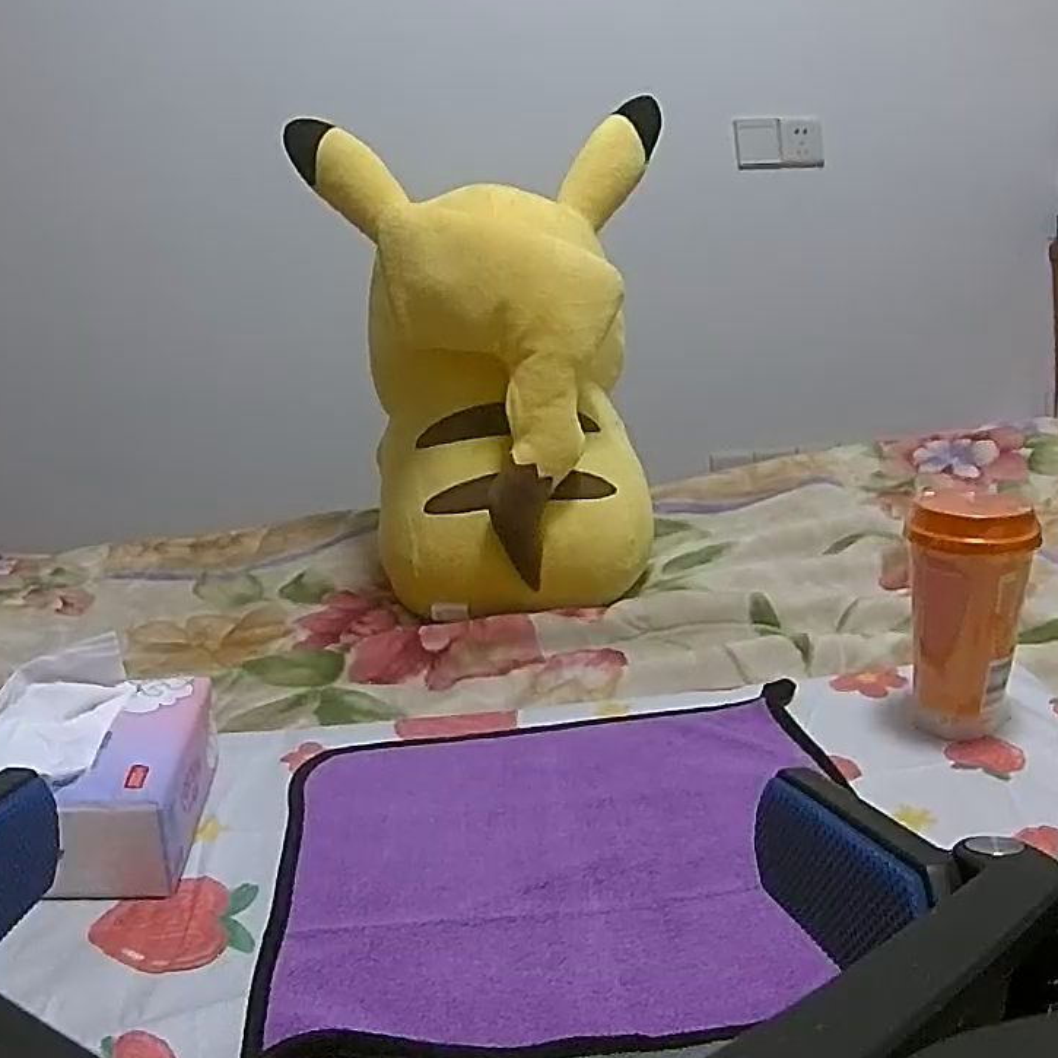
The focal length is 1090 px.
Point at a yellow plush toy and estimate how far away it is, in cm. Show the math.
Pixel: (514, 488)
Edge pixels: (476, 185), (505, 611)
Span in the image = √((505 − 476)² + (611 − 185)²) = 427 px
Real span ≈ 35.0 cm
Depth = focal length × real span / span in the image = 1090 × 35.0 / 427 = 89.3 cm
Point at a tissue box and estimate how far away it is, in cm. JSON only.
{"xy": [124, 817], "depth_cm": 48.7}
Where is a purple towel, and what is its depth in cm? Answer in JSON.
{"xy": [521, 890], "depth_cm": 47.8}
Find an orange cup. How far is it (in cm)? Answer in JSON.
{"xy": [975, 540], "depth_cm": 53.3}
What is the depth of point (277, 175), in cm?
177.1
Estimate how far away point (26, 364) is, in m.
1.827
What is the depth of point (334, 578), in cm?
101.9
